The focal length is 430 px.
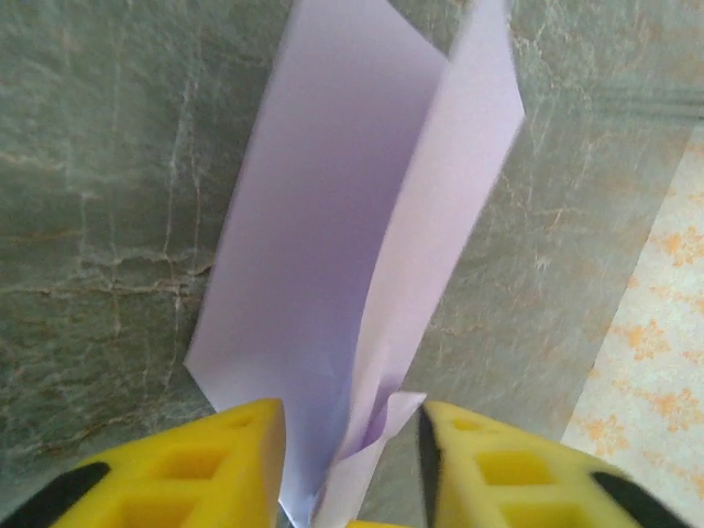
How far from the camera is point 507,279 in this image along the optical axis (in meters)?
0.226

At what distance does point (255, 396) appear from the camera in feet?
0.366

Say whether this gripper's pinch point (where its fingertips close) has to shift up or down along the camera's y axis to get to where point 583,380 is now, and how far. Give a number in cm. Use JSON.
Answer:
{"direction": "down", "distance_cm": 10.3}

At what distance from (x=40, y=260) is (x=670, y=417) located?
2.313 ft

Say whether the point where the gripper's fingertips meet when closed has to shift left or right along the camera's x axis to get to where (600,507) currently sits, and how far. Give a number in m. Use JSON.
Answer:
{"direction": "right", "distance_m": 0.032}

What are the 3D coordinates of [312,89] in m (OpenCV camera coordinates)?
(-0.008, -0.040, 0.098)

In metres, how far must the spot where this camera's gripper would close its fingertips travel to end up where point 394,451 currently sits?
0.111

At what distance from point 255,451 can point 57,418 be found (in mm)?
39

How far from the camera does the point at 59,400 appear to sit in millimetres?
80

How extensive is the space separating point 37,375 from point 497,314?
207 mm

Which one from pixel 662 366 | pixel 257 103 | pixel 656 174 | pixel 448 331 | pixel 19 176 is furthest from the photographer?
pixel 662 366

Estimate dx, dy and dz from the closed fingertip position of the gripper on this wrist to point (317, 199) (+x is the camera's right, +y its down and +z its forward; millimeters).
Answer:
(-9, -51, 15)

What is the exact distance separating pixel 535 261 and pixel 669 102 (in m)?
0.264

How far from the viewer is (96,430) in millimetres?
87

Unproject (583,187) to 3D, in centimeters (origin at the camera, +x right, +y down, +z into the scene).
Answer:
(15.1, -4.9, 27.3)

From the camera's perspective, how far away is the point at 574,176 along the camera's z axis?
25.4 cm

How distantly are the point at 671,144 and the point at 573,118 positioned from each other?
0.322 m

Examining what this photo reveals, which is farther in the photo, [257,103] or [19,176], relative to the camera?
[257,103]

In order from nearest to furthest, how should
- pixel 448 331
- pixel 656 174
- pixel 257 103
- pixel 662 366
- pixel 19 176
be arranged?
pixel 19 176, pixel 257 103, pixel 448 331, pixel 656 174, pixel 662 366

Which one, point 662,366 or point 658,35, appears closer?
point 658,35

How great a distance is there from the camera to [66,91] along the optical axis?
0.066 meters

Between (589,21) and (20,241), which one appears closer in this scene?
(20,241)

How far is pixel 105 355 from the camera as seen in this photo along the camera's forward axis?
0.273 ft

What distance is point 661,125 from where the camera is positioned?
388 mm

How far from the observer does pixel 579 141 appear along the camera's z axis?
24.0cm

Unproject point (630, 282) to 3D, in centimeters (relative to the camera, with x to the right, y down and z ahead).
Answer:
(41.5, 2.5, 62.6)

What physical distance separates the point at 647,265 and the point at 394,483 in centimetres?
59.5
